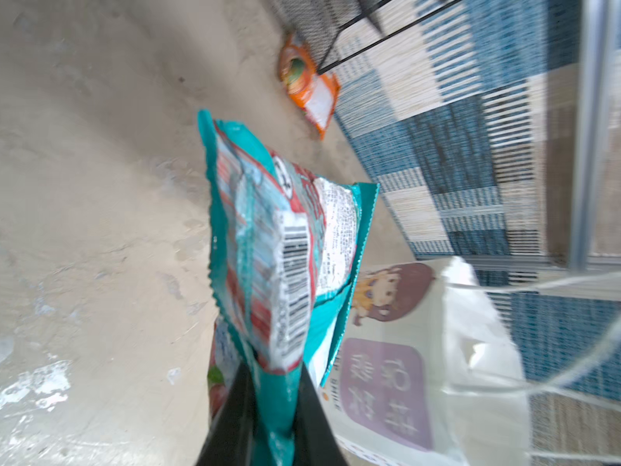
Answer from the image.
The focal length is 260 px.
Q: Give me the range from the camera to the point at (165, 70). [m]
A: 0.283 metres.
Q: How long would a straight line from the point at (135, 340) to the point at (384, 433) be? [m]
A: 0.250 metres.
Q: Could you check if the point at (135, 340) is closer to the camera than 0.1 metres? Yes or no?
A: No.
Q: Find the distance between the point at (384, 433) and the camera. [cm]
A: 24.1 centimetres.
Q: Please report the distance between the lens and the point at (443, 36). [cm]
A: 46.4 centimetres.
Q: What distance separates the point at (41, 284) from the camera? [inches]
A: 7.5 inches.
